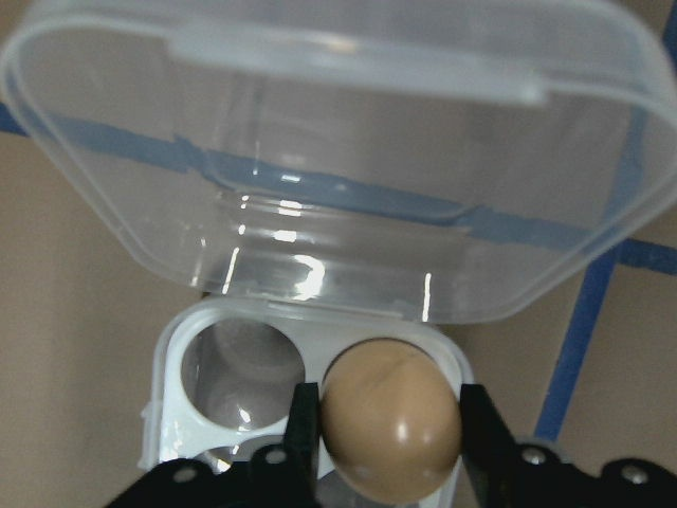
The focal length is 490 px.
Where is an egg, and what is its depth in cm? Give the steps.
Pixel: (388, 407)
Endpoints: (322, 421), (460, 421)
Span in pixels = 460 − 322 = 138 px
Actual span ≈ 3.8 cm
Depth = focal length × actual span / span in pixels = 490 × 3.8 / 138 = 13.5 cm
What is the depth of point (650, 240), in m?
0.182
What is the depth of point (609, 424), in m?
0.196
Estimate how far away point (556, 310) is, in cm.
18.7
